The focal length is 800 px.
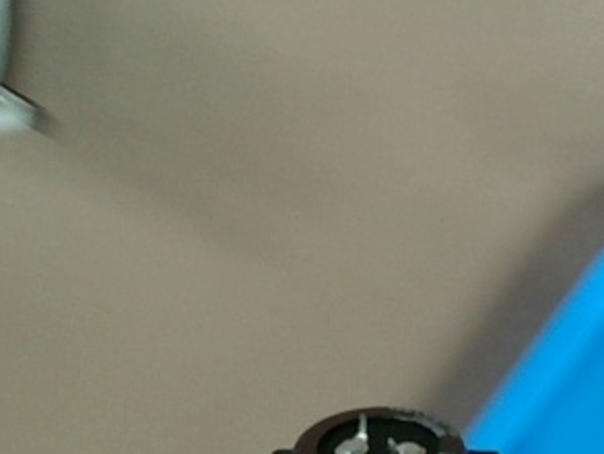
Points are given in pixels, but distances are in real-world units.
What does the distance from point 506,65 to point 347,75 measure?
5.6cm

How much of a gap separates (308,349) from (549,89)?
0.457 feet

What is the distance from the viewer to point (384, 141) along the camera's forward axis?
0.289 metres

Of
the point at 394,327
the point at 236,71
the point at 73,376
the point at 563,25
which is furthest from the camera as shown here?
the point at 73,376

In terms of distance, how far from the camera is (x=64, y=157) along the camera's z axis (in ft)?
1.043

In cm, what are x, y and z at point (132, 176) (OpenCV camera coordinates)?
(-6.2, -1.9, 31.5)

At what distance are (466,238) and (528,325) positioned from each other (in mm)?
43

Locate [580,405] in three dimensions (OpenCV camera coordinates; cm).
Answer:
(11.1, 7.1, 30.6)

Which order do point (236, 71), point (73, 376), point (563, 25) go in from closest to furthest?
point (563, 25)
point (236, 71)
point (73, 376)

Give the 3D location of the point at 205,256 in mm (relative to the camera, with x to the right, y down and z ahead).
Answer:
(-36, 12, 320)

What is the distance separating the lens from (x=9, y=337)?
0.351 m

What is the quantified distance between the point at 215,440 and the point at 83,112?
0.475 ft

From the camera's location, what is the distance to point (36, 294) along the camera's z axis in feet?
1.121

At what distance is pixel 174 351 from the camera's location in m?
0.338

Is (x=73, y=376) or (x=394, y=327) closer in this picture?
(x=394, y=327)

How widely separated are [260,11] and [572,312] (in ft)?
0.490

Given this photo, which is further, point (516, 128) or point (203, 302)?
point (203, 302)

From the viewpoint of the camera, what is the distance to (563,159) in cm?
27.7

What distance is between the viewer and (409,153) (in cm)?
28.9

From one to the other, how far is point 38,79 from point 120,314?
0.315ft

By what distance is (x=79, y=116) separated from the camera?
31.1cm

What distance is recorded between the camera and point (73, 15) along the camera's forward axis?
29.8 centimetres
